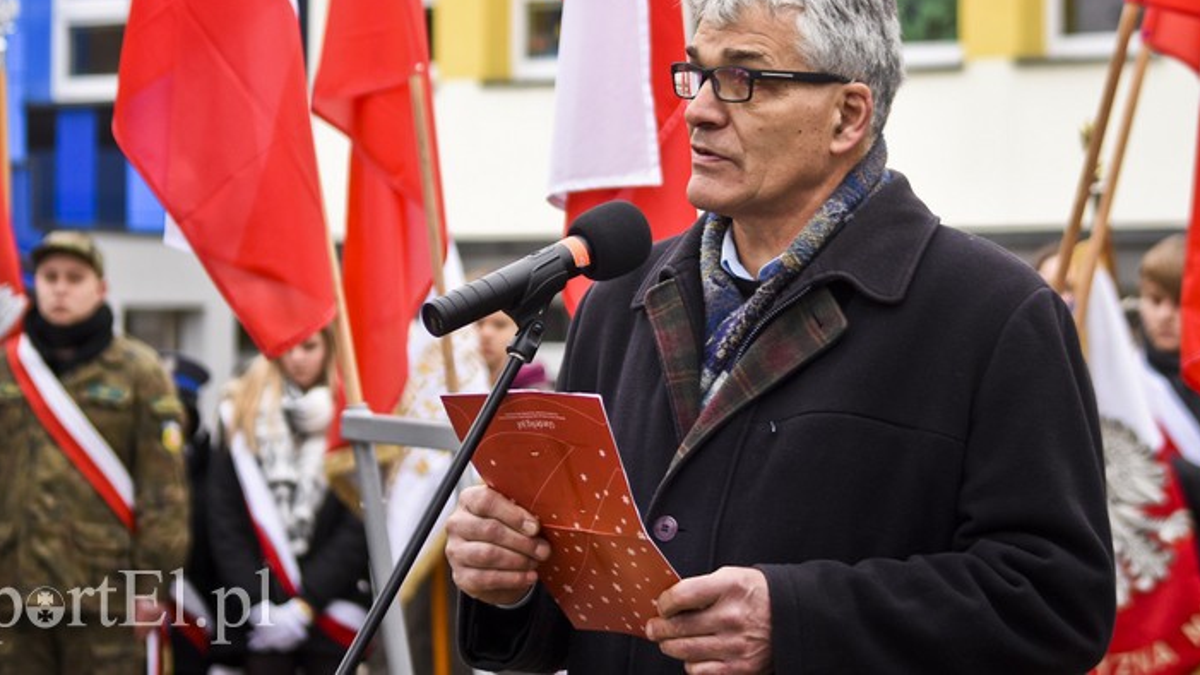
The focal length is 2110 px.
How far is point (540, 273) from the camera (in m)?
2.850
